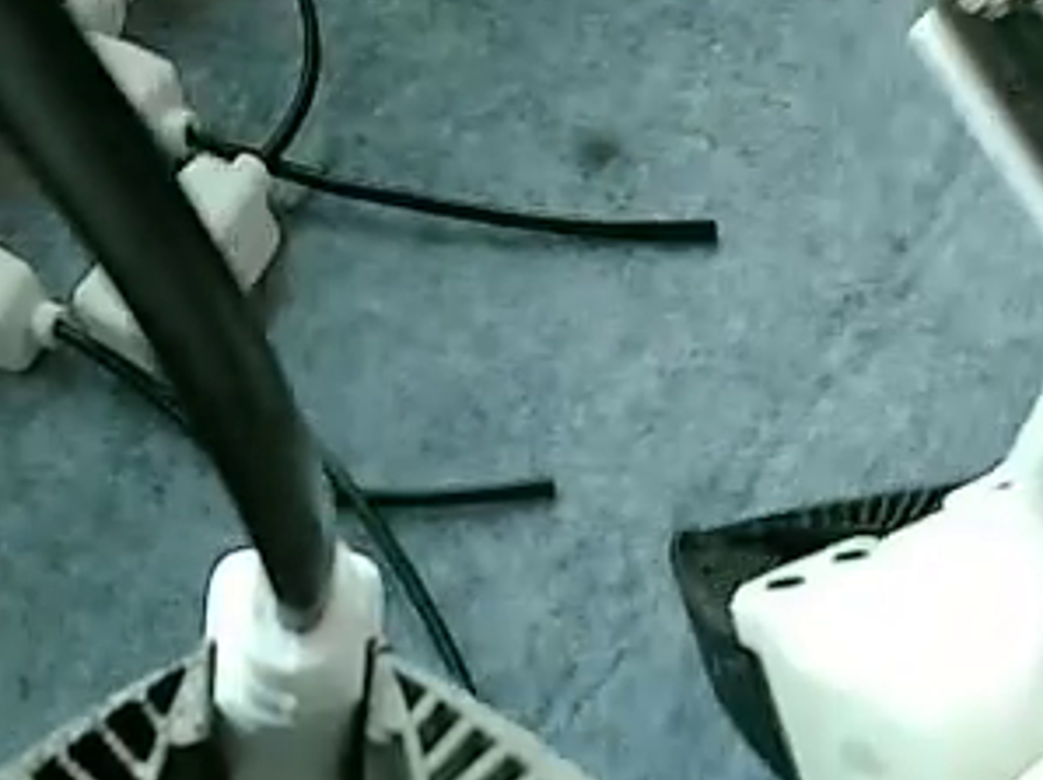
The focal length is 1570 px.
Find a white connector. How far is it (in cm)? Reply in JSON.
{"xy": [288, 687], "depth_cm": 12.4}
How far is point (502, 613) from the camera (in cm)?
31.9
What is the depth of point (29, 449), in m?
0.369
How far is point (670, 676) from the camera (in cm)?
30.5
